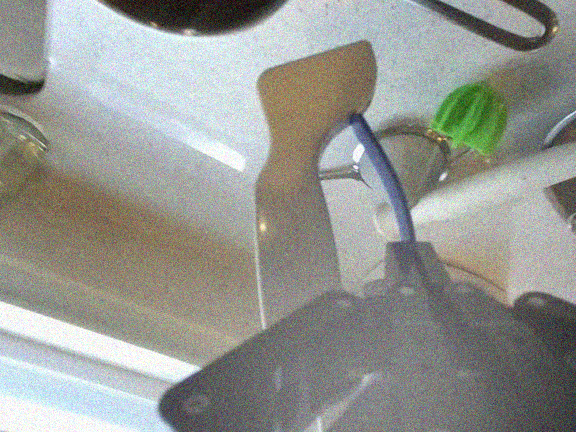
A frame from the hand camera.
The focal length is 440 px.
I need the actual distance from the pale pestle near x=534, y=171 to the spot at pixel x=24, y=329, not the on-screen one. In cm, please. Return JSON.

{"estimate_cm": 63.7}

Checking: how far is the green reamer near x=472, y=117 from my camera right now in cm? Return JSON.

{"estimate_cm": 34.7}

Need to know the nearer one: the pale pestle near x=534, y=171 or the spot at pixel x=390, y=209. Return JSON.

{"estimate": "pale pestle near x=534, y=171"}

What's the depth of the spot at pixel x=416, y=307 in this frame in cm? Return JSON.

{"estimate_cm": 11.2}

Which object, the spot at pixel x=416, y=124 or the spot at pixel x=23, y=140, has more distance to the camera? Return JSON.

{"estimate": "spot at pixel x=23, y=140"}

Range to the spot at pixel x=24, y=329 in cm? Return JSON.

{"estimate_cm": 61.4}

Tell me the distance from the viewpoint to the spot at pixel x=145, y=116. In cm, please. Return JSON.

{"estimate_cm": 48.9}

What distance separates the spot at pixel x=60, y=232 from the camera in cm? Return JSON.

{"estimate_cm": 62.3}

